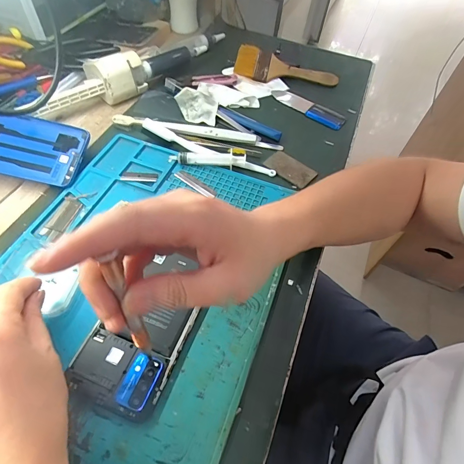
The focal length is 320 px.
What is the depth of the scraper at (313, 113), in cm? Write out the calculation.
Edge pixels: (272, 91), (342, 126)
Actual span across the view ≈ 11.8 cm
Span in pixels = √((342 - 272)² + (126 - 91)²) = 78 px
Depth = focal length · actual span / span in pixels = 320 · 11.8 / 78 = 48.4 cm
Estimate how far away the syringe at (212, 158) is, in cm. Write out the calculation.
Edge pixels: (168, 161), (246, 155)
Actual span across the view ≈ 9.3 cm
Span in pixels = √((246 - 168)² + (161 - 155)²) = 78 px
Depth = focal length · actual span / span in pixels = 320 · 9.3 / 78 = 38.2 cm
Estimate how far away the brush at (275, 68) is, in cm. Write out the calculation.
Edge pixels: (237, 52), (337, 84)
Actual span across the view ≈ 17.0 cm
Span in pixels = √((337 - 237)² + (84 - 52)²) = 105 px
Depth = focal length · actual span / span in pixels = 320 · 17.0 / 105 = 51.8 cm
